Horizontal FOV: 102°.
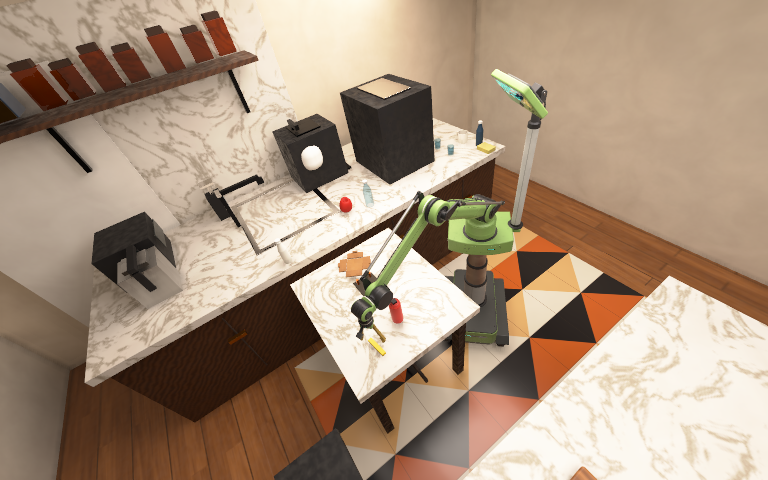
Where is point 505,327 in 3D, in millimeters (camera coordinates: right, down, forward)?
(920, 663, 2362)

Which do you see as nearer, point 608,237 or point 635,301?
point 635,301

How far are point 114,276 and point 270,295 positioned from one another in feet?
3.224

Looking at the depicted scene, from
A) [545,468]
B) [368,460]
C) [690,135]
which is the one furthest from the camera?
[690,135]

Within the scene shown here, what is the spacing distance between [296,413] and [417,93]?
2.499 metres

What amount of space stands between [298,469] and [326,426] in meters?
0.664

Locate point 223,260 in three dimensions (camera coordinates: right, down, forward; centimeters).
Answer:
(-113.1, 14.4, 219.7)

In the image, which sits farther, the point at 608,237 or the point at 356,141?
the point at 608,237

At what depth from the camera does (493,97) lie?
12.147 ft

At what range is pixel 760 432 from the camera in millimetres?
1137

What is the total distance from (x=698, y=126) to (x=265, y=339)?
141.67 inches

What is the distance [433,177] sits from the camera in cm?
252.3

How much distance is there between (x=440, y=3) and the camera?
10.069ft

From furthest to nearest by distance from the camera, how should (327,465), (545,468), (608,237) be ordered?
(608,237) > (327,465) > (545,468)

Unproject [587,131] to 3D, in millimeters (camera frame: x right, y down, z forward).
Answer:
(1958, -1044, 2999)

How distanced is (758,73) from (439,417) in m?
3.009

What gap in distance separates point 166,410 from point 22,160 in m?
1.985

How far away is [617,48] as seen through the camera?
2491 millimetres

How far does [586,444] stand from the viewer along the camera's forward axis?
1.190m

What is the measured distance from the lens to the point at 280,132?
252.0cm

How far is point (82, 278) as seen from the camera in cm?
240.0

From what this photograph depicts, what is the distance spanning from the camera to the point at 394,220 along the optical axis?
2460mm

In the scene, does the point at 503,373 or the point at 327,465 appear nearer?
the point at 327,465
